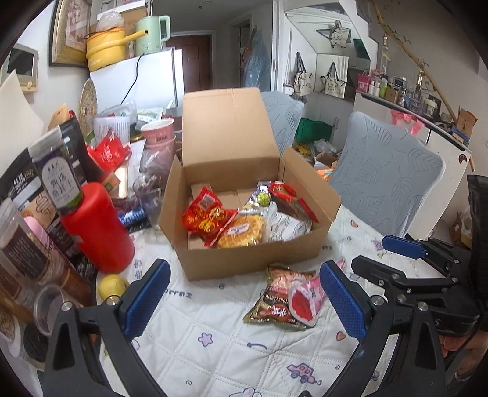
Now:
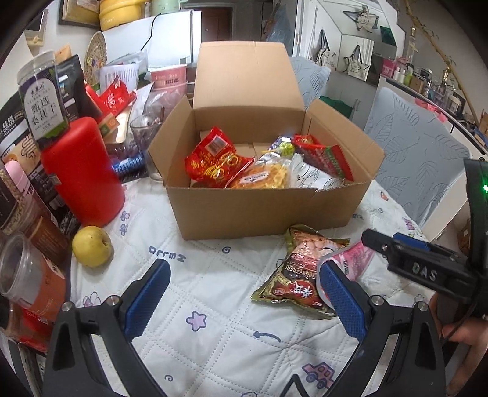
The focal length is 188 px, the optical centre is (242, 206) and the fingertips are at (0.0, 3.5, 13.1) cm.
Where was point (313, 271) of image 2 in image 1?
[286, 297]
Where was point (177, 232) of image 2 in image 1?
[183, 275]
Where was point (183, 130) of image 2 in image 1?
[178, 192]
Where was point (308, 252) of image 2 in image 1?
[281, 284]
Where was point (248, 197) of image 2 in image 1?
[233, 251]
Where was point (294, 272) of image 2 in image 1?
[272, 299]
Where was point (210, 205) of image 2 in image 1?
[207, 258]
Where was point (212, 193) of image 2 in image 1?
[208, 252]
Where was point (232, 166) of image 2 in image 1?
[220, 220]
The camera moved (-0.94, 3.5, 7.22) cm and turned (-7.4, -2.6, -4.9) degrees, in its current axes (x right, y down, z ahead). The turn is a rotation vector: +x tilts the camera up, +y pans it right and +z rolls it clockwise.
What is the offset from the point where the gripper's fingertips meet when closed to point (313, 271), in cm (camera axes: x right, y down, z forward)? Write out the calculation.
In image 1: (286, 297)
Lens distortion: too large to triangulate
Depth by eye ≈ 16.5 cm
Right of the camera ≈ 6.9 cm
Down from the camera ≈ 6.3 cm
Offset = (right, down, depth) − fingertips = (6.9, 6.3, 16.5) − (0.0, 3.5, 13.1) = (6.9, 2.8, 3.4) cm
If I closed now, would that point be between the fingertips? no
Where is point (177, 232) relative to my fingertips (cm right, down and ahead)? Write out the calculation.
In image 1: (183, 275)
Lens distortion: too large to triangulate
Depth by eye ≈ 22.8 cm
Right of the camera ≈ -8.4 cm
Down from the camera ≈ 3.3 cm
Offset = (right, down, depth) − fingertips = (-8.4, 3.3, 22.8) − (0.0, 3.5, 13.1) = (-8.4, -0.2, 9.7) cm
If I closed now, would that point be between the fingertips? no
